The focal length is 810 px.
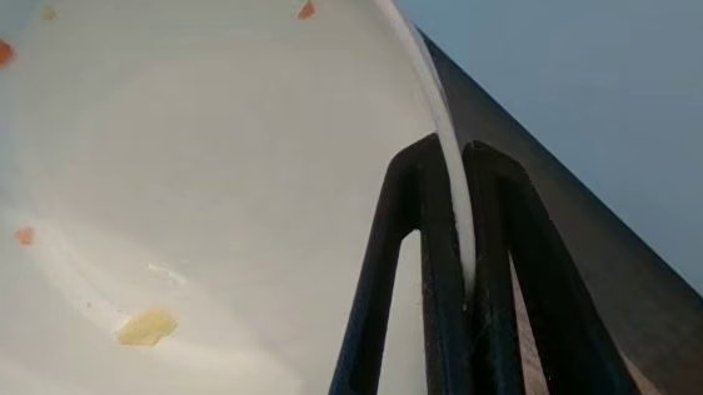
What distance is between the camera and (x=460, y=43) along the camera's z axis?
81.9 cm

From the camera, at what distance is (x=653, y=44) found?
1.860 ft

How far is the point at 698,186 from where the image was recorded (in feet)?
2.017

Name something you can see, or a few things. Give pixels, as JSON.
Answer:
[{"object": "dish", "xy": [64, 166]}]

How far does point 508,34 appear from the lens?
72.8 cm

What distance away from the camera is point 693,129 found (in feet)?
1.902

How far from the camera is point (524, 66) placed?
738mm

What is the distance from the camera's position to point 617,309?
2.652 ft
